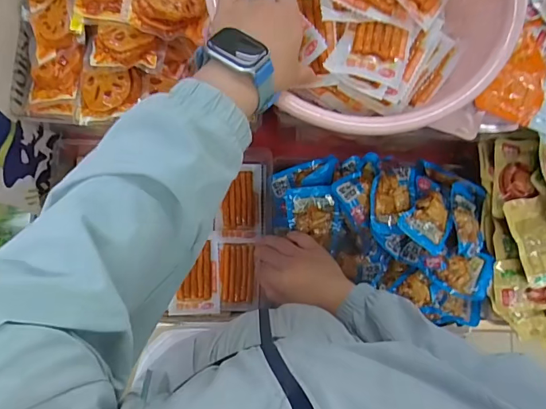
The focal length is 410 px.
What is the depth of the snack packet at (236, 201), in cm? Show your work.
Edges: (243, 164), (243, 238)
True span ~ 11.2 cm
Span in the image = 238 - 164 = 74 px
Depth = focal length * true span / span in the image = 410 * 11.2 / 74 = 62.1 cm
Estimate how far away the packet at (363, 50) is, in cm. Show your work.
Edges: (336, 45), (407, 61)
True span ~ 7.7 cm
Span in the image = sqrt((407 - 336)**2 + (61 - 45)**2) = 73 px
Depth = focal length * true span / span in the image = 410 * 7.7 / 73 = 43.2 cm
